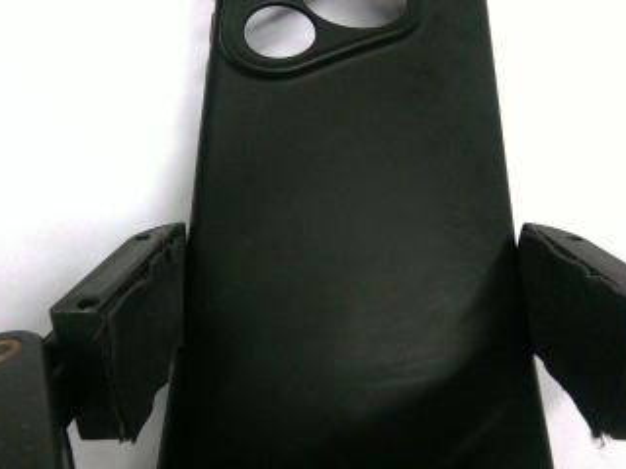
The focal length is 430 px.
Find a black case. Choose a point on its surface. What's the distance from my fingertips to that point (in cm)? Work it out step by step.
Where the fingertips would meet: at (347, 263), depth: about 11.4 cm
Black case: at (355, 366), depth: about 8.7 cm
Forward = object depth - fingertip depth = 8.7 - 11.4 = -2.7 cm
Right of the fingertips: about -0.1 cm
Down from the fingertips: about 1.9 cm
Straight-line distance = sqrt(forward^2 + right^2 + down^2) = sqrt((-2.7)^2 + (-0.1)^2 + 1.9^2) = 3.3 cm
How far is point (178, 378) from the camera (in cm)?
8.8
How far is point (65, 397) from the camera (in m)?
0.062
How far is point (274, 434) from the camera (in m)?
0.084
